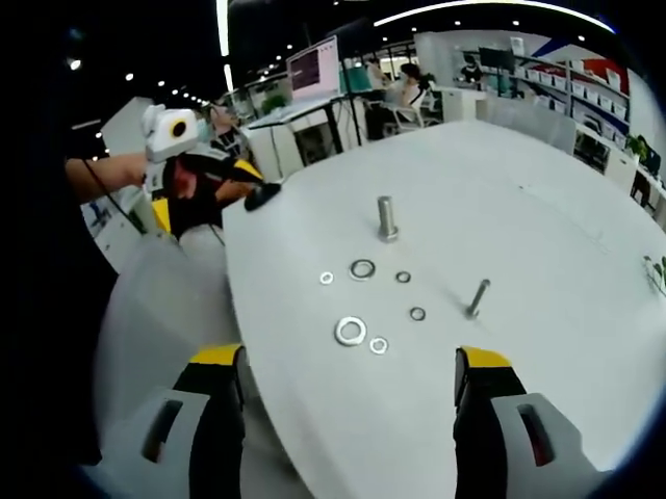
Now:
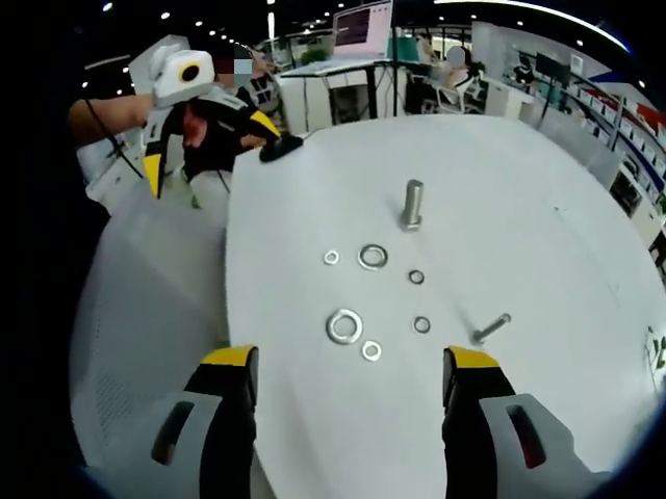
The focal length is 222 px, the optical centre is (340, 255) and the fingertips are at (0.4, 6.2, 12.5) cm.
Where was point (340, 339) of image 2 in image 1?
[348, 342]
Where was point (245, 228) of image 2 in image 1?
[244, 269]
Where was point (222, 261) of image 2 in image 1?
[229, 304]
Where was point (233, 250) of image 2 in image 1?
[238, 290]
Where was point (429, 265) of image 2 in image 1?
[413, 265]
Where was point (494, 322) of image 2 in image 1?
[478, 291]
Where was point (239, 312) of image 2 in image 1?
[255, 342]
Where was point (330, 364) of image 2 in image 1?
[343, 365]
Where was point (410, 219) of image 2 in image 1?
[388, 231]
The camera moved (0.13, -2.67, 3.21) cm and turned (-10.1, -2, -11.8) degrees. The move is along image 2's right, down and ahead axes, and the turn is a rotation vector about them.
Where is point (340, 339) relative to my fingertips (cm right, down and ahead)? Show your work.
Match in image 1: (348, 342)
Lens distortion: small
With the camera's turn undone = (348, 342) rotated by (10.1, 2, 11.8) degrees = (342, 300)
Disparity in y = 300 - 339 = -39 px
Pixels from centre = 300 - 255 = 45 px
Depth = (focal length · move down - pixels from centre · move ahead) / disparity = (222 · (-2.67) - 45 · 3.21) / (-39) = (-592.74 - 144.45) / (-39) = -737.19 / (-39) = 18.9 cm
Right of the camera ≈ 0.0 cm
Down from the camera ≈ 7.6 cm
Offset = (right, down, depth) - fingertips = (0.0, 7.6, 18.9) - (0.4, 6.2, 12.5) = (-0.4, 1.4, 6.4) cm
Would the fingertips close on that exact spot? no
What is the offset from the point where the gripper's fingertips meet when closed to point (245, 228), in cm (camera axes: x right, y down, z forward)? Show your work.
Match in image 1: (244, 269)
Lens distortion: too large to triangulate
Depth ≈ 30.6 cm
Right of the camera ≈ -14.1 cm
Down from the camera ≈ -4.0 cm
Offset = (right, down, depth) - fingertips = (-14.1, -4.0, 30.6) - (0.4, 6.2, 12.5) = (-14.5, -10.2, 18.1) cm
Would the fingertips close on that exact spot? no
